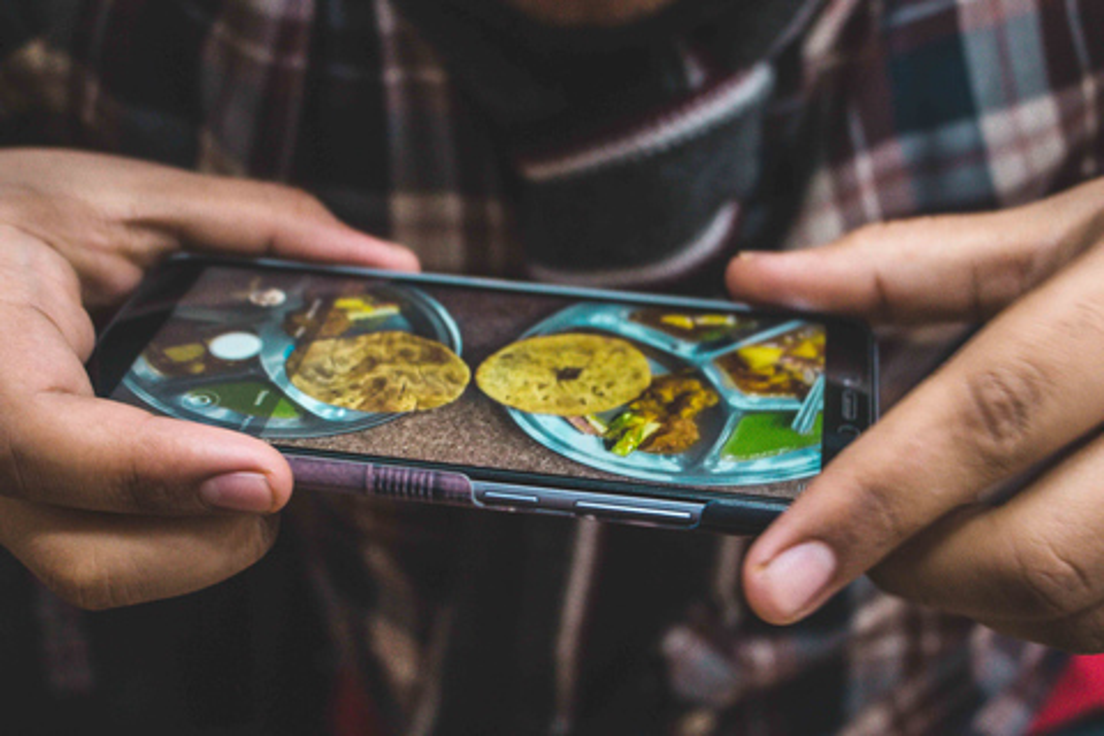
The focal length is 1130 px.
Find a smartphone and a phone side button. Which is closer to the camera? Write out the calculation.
Smartphone: pixel (502, 389), depth: about 22.0 cm
Phone side button: pixel (633, 514), depth: about 19.7 cm
Compare the depths: 19.7 < 22.0
Closer to the camera: phone side button
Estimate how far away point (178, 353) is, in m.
0.223
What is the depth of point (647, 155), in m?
0.237
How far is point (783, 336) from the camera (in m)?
0.236
